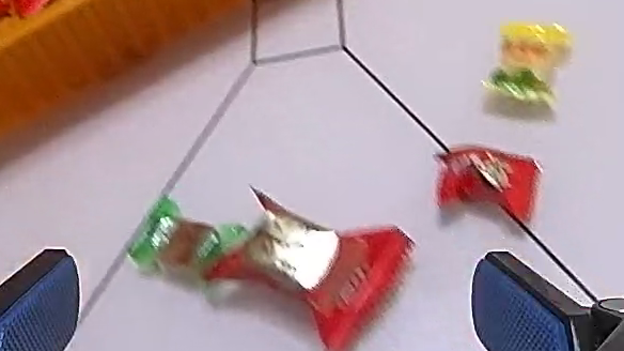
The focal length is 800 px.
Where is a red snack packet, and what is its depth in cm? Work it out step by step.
Pixel: (470, 174)
Edge pixels: (439, 172), (536, 191)
Size in the image = √((536 − 439)² + (191 − 172)²) = 99 px
Real size ≈ 3.9 cm
Depth = focal length × real size / size in the image = 800 × 3.9 / 99 = 31.5 cm
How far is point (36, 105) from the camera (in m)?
0.405
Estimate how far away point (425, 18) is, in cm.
37.9
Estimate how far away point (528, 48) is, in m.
0.334
